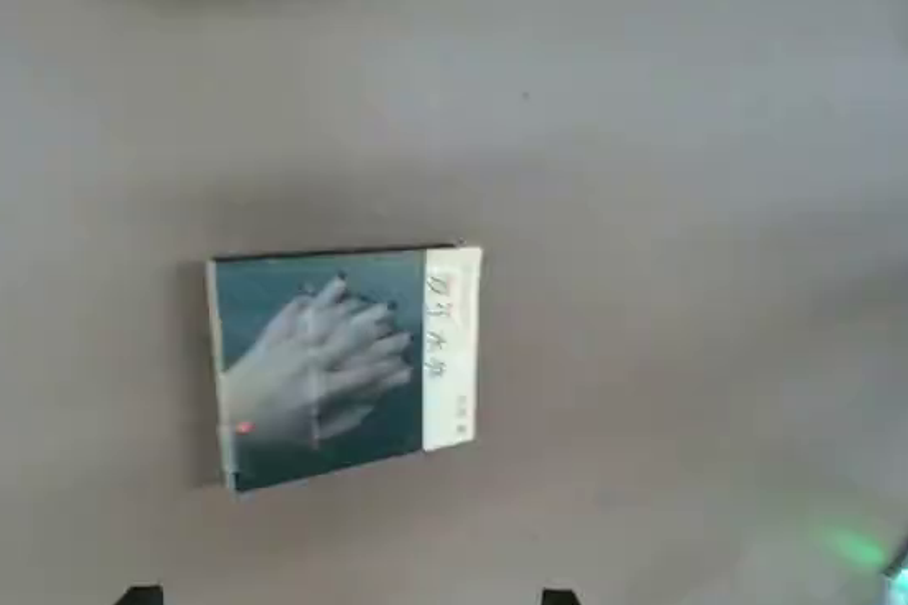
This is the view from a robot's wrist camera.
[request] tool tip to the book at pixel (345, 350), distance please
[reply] About 32.4 centimeters.
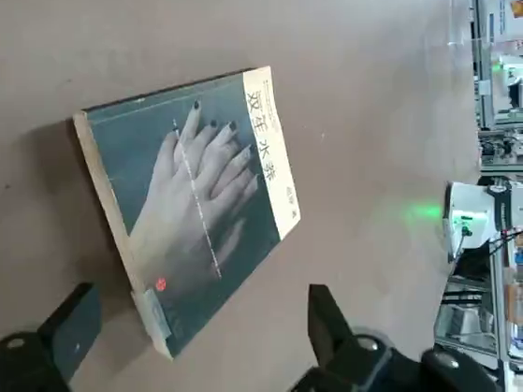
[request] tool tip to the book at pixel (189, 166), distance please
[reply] About 11.6 centimeters.
